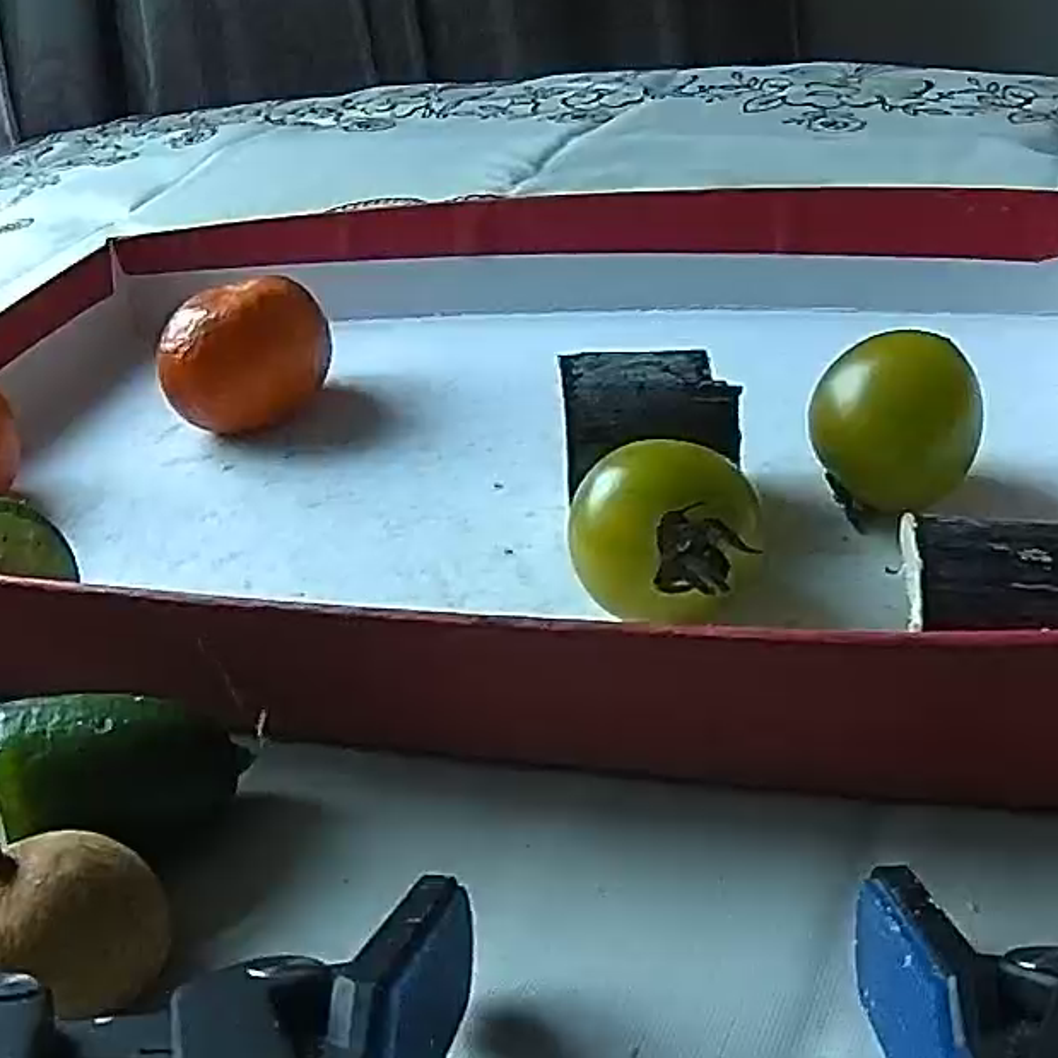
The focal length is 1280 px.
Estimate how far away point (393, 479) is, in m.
0.289
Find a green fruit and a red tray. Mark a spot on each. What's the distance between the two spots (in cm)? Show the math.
Green fruit: at (899, 405), depth ≈ 24.0 cm
Red tray: at (349, 506), depth ≈ 27.9 cm
Offset in the image plane ≈ 11.6 cm
Depth offset = 27.9 - 24.0 = 3.9 cm
Distance = √(offset in the image plane² + depth offset²) = √(11.6² + 3.9²) = 12.2 cm
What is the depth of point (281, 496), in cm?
28.8
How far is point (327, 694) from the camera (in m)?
0.198
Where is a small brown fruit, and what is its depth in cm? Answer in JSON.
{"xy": [64, 908], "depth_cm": 15.7}
